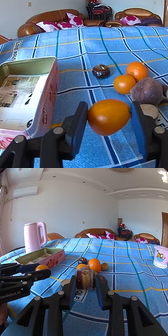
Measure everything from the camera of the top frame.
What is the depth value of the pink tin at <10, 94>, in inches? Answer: approx. 10.2in
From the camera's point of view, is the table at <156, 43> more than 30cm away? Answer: yes
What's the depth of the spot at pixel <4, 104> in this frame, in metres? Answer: approx. 0.228m
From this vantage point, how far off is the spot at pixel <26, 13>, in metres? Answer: approx. 2.315m
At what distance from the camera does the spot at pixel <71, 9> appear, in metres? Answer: approx. 3.176m
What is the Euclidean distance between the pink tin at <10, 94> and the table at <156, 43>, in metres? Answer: approx. 0.489m
